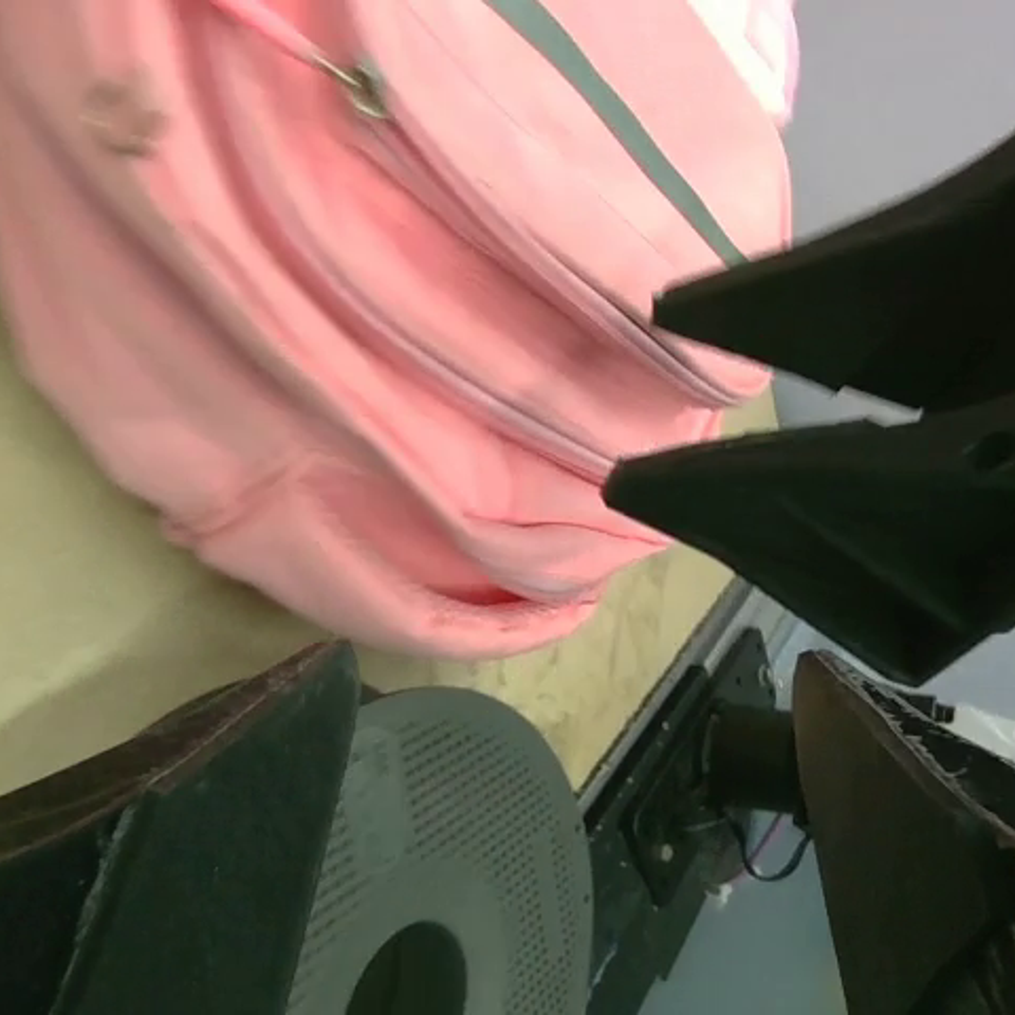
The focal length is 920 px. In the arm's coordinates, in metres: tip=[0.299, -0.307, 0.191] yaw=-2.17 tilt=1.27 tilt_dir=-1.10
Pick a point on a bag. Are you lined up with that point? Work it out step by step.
Bag: at (341, 220)
Where the gripper would land if it went straight down: (20, 650)
Error right in the image: about 0.004 m
Error up in the image: about 0.096 m
Image right, in the arm's axes = (cos(yaw), sin(yaw)) = (cos(-2.17), sin(-2.17)) = (-0.564, -0.826)
Image up, in the arm's axes = (-sin(yaw), cos(yaw)) = (0.826, -0.564)
Move = error right * image right + error up * image up = 0.004 * (-0.564, -0.826) + 0.096 * (0.826, -0.564) = (0.077, -0.057) m
New position = tip + move = (0.299, -0.307) + (0.077, -0.057) = (0.376, -0.364) m
Distance to move = sqrt(0.077^2 + (-0.057)^2) = 0.096 m
Lined up (within 0.02 m)? 0.096 >= 0.02, so no
